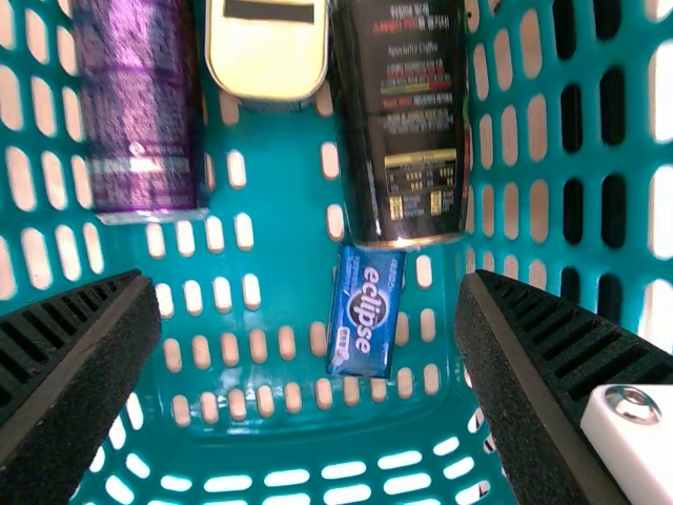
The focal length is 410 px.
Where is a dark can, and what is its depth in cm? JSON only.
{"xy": [406, 127], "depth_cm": 18.7}
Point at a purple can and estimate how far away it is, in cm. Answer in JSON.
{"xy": [142, 116], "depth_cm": 18.8}
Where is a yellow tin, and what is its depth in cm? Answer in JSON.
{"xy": [266, 53], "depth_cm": 19.5}
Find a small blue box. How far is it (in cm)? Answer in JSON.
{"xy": [365, 309], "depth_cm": 23.9}
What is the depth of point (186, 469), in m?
0.24
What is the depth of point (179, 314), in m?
0.26
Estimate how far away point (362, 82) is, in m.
0.19
